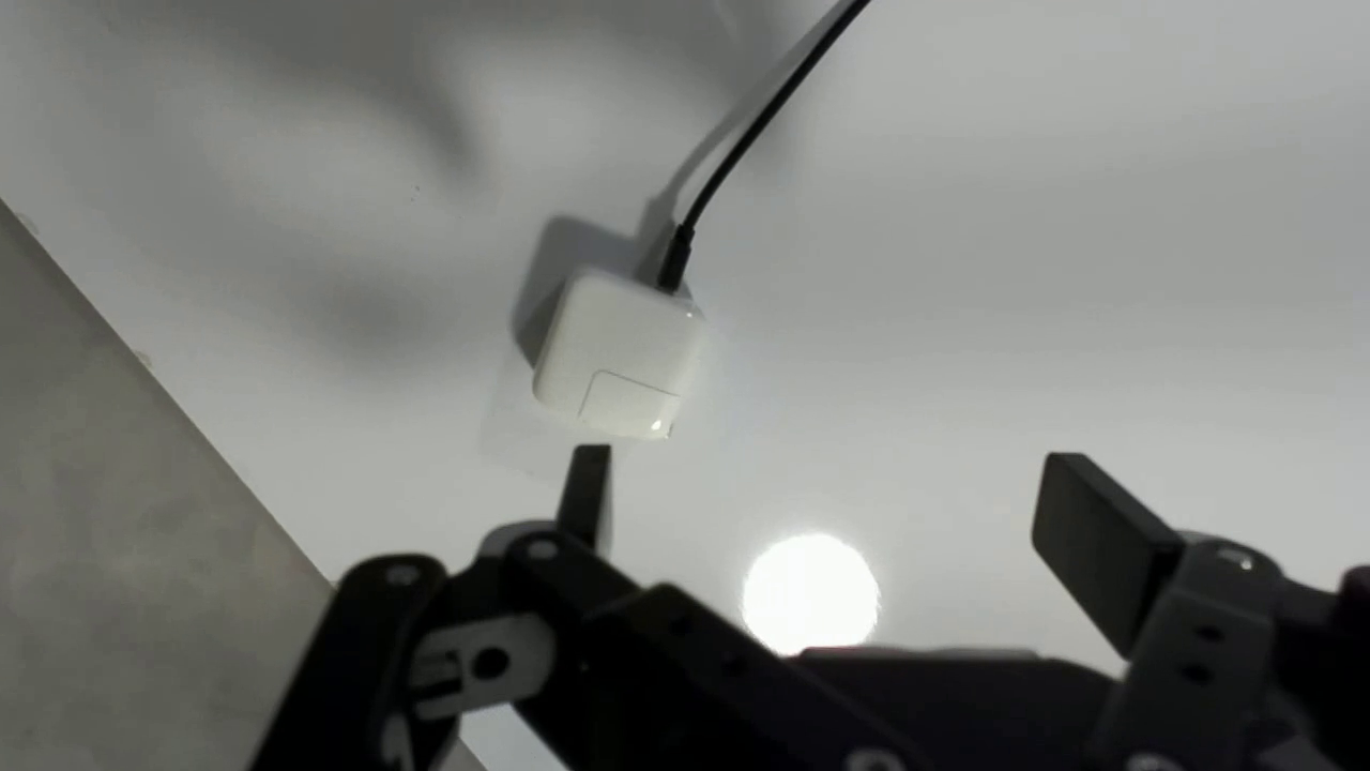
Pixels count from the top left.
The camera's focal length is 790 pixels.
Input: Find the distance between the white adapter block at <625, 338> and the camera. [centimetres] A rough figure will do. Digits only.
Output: 23
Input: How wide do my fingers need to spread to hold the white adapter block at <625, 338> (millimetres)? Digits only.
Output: 45
